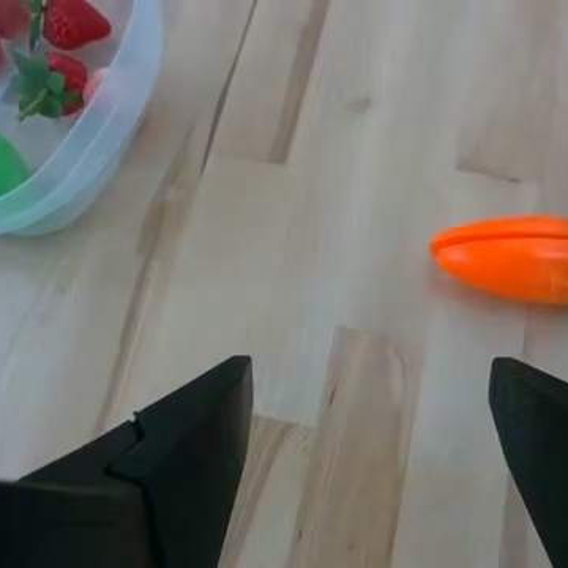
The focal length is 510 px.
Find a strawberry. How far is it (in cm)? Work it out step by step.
Pixel: (49, 81)
Edge pixels: (13, 85), (84, 85)
Size in pixels = 84 - 13 = 71 px
True size ~ 3.5 cm
Distance = focal length * true size / size in pixels = 510 * 3.5 / 71 = 25.1 cm
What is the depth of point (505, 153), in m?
0.264
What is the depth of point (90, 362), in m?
0.246
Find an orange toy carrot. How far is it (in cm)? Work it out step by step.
Pixel: (537, 259)
Edge pixels: (540, 303), (550, 217)
Size in pixels = sqrt((550 - 540)**2 + (303 - 217)**2) = 87 px
True size ~ 3.7 cm
Distance = focal length * true size / size in pixels = 510 * 3.7 / 87 = 21.7 cm
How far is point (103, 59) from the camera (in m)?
0.294
